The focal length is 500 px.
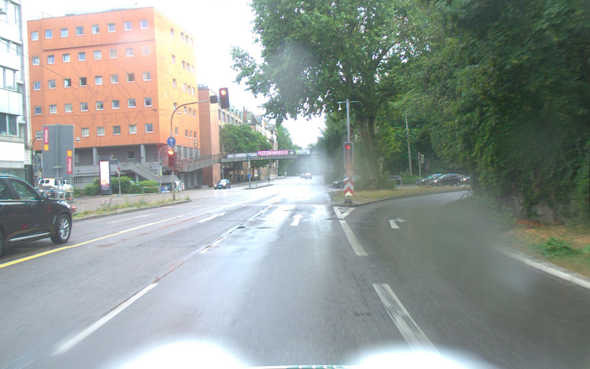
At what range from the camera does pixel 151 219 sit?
61.0 feet

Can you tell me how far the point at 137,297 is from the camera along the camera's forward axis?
20.8 feet

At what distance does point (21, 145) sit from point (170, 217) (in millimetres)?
26862

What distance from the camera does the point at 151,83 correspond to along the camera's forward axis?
79.3 meters

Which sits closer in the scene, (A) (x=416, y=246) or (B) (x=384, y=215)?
(A) (x=416, y=246)

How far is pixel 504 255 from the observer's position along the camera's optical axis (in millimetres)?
9999

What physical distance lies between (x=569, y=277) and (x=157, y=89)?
256 ft

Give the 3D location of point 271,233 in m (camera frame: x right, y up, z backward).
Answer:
(-0.80, -1.38, -13.79)

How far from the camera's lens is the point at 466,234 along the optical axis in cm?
1349

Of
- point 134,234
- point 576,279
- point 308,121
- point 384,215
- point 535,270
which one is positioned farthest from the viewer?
point 308,121

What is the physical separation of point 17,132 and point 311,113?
24.2 metres

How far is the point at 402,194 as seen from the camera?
121ft

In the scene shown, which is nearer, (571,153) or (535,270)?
(535,270)

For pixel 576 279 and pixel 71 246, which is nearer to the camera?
pixel 576 279

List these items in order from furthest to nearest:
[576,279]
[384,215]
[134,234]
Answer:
1. [384,215]
2. [134,234]
3. [576,279]

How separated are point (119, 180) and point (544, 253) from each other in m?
65.9

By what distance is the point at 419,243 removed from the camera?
39.2ft

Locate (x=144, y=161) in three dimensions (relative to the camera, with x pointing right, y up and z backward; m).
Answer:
(-24.97, 3.09, -79.85)

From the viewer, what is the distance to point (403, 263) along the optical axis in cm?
906

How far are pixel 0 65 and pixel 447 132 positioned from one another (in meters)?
35.2

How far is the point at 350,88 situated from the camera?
133 ft

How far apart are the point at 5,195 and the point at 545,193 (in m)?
14.9

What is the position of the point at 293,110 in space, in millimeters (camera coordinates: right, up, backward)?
(-546, 5583, -41236)
